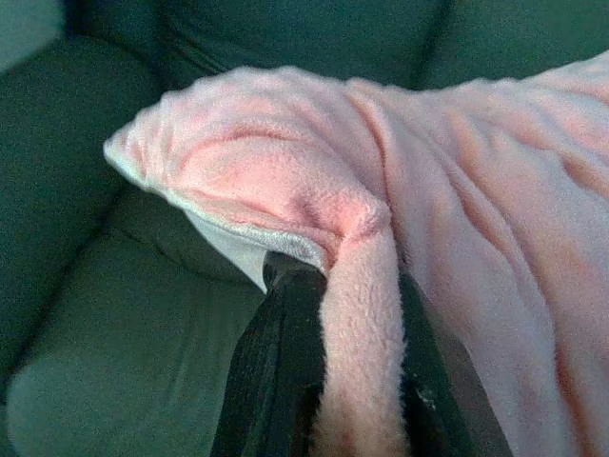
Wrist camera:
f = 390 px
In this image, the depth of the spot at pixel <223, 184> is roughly 101 millimeters.
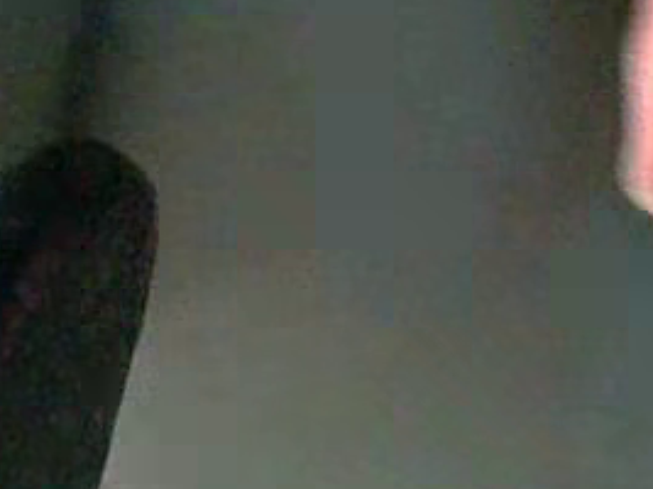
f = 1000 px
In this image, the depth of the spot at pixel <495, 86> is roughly 200 millimeters.
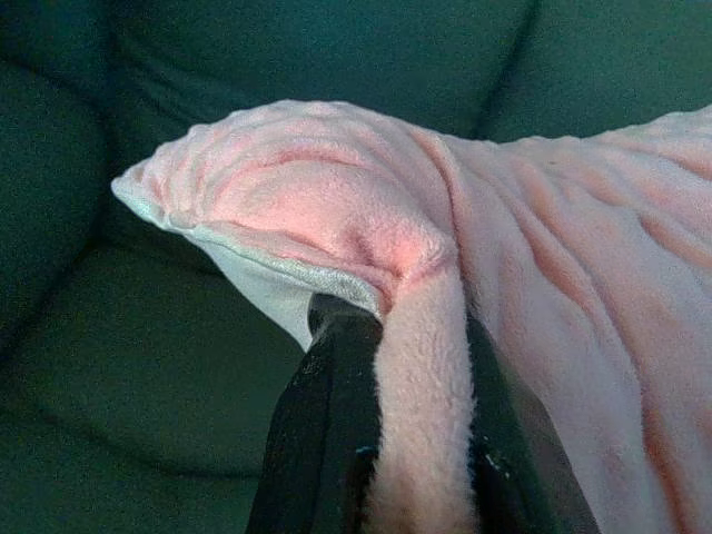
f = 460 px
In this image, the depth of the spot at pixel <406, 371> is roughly 63 millimeters.
